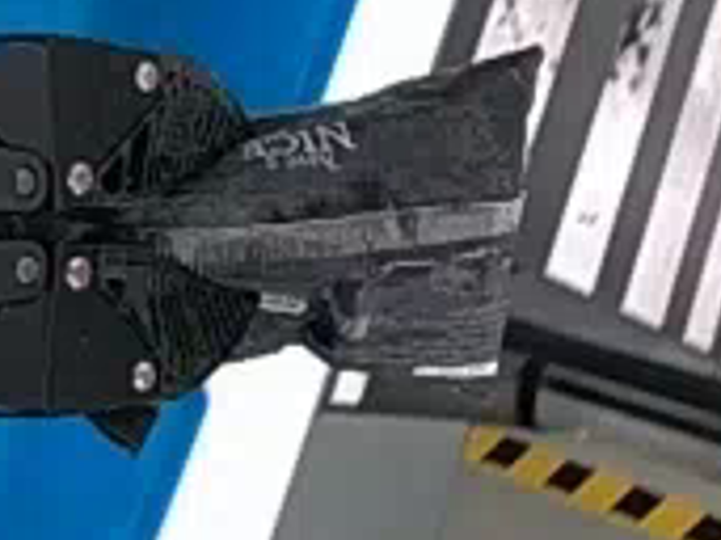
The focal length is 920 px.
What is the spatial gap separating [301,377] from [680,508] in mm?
1845

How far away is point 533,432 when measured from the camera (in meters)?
2.775

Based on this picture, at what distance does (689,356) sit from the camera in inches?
165.81

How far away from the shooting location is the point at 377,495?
2.181 meters

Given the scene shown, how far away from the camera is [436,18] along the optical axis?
574mm

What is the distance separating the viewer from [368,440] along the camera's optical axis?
209.0 cm

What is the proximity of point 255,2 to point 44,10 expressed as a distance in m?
0.081

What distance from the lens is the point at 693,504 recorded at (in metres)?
2.163

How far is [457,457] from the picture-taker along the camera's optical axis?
2440mm

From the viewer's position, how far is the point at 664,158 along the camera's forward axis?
10.482 ft

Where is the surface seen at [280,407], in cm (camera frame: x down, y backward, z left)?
(7.8, -55.3, 4.3)

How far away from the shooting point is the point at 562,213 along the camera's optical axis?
2626 millimetres

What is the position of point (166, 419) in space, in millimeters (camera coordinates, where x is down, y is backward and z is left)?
(60, -393, 75)

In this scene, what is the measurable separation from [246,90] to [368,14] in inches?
5.77

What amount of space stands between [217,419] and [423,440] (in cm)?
181.9

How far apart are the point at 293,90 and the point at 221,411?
7.75 inches

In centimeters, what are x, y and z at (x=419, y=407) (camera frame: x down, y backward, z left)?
(32.9, -224.0, -14.9)
